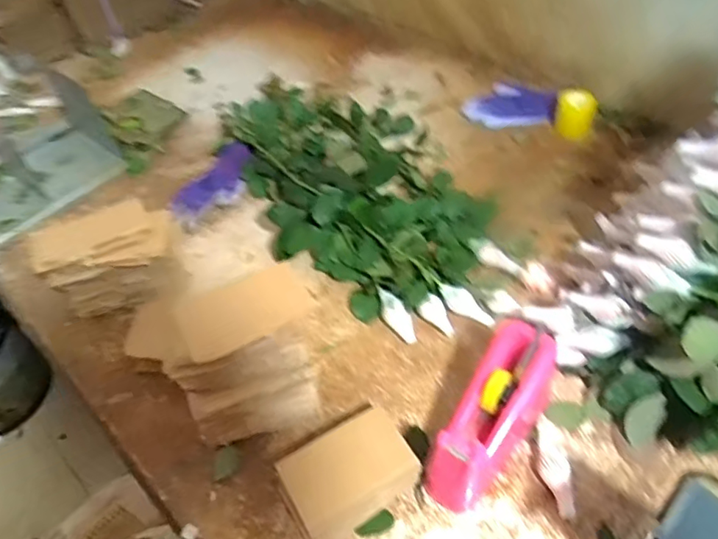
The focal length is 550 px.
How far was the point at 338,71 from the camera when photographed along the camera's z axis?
1.250 metres

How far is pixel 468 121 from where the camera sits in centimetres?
108.1

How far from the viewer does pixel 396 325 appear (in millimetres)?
761

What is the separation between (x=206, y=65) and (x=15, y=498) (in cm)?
126.6

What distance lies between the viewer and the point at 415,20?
1282 millimetres

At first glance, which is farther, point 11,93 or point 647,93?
point 11,93

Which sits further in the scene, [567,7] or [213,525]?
[567,7]

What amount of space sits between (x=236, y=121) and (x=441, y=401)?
23.86 inches

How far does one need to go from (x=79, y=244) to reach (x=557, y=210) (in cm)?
72.8

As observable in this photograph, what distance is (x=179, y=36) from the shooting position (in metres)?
1.416

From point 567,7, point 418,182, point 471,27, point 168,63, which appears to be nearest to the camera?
point 418,182

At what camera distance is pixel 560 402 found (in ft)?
2.277

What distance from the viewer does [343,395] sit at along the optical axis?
717 millimetres

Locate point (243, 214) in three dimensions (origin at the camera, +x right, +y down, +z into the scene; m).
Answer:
(-0.203, -0.096, 0.965)

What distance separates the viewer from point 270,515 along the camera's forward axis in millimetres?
623

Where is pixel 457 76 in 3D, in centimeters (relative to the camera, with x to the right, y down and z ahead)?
(21.4, -41.7, 118.9)

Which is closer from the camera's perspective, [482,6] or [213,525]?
[213,525]

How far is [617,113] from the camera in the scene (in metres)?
1.082

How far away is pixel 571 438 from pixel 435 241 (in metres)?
0.333

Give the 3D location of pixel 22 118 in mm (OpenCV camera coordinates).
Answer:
(-741, -333, 1210)

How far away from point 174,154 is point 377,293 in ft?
1.759

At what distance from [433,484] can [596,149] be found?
0.694 meters

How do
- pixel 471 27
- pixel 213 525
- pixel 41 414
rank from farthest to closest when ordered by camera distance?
pixel 41 414
pixel 471 27
pixel 213 525
